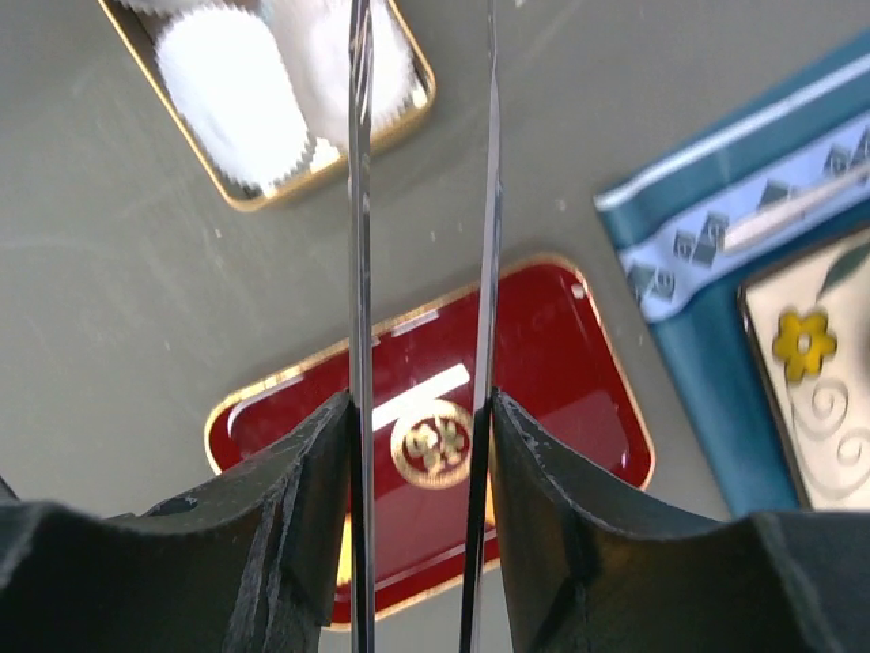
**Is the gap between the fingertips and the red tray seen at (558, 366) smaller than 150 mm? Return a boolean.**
False

